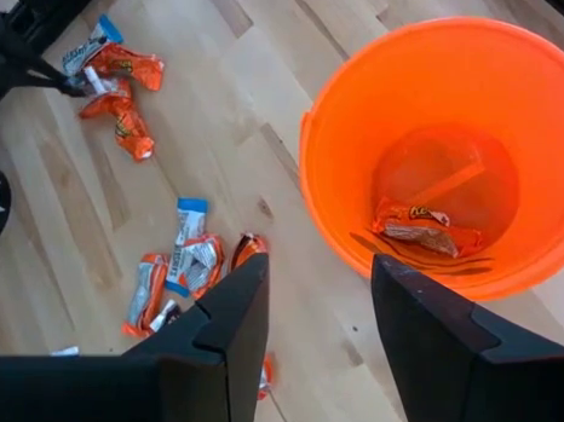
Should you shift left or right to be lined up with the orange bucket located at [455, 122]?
Right
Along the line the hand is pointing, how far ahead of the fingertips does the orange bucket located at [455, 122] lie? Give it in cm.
Around 20.5 centimetres
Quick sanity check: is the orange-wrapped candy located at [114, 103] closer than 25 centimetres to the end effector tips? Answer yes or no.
No
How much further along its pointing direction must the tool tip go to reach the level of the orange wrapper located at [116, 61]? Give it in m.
Around 0.357 metres
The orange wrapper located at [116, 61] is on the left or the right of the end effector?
Left
